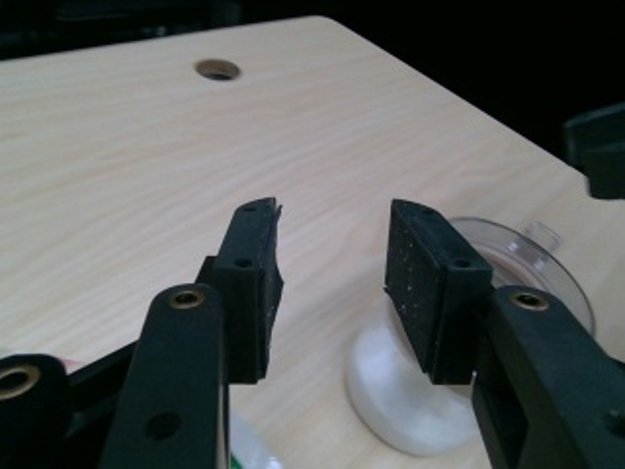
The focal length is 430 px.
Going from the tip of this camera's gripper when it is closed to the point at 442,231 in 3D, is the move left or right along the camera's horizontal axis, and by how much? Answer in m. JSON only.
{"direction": "right", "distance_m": 0.021}

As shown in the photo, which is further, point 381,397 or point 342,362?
point 342,362

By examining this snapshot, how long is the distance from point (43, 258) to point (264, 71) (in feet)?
1.042

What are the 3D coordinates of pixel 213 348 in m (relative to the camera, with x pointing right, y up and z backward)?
(-0.015, -0.017, -0.062)

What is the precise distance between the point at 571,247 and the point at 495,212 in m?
0.071

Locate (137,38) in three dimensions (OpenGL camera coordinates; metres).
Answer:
(-0.431, 0.485, -1.033)

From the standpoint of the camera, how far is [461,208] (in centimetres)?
38.2

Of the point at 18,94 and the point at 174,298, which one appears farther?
the point at 18,94

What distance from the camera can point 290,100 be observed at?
0.446 metres

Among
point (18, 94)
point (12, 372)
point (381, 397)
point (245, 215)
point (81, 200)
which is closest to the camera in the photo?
point (12, 372)

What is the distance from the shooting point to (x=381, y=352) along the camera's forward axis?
0.760ft

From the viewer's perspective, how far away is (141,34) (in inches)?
40.81

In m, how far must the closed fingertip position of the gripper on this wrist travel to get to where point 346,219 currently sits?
0.230

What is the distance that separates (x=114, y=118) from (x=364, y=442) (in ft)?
1.059

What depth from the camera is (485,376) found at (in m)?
0.074

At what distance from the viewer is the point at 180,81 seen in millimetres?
427

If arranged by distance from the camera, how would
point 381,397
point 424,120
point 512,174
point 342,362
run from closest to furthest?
point 381,397, point 342,362, point 512,174, point 424,120

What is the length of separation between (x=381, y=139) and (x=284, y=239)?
180 millimetres

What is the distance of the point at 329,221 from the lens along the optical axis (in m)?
0.334

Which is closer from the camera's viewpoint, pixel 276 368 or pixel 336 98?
pixel 276 368

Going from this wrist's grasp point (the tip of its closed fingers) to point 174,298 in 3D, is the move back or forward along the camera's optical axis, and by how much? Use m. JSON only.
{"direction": "back", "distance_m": 0.038}

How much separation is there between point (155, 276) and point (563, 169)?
439 mm

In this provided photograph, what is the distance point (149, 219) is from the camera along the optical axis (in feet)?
0.974

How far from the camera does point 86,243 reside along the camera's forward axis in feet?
0.893

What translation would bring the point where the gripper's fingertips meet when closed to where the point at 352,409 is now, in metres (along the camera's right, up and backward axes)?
(0.015, -0.096, -0.125)

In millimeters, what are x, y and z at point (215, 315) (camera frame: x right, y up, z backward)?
(-16, -13, -70)

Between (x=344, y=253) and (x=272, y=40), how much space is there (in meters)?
0.351
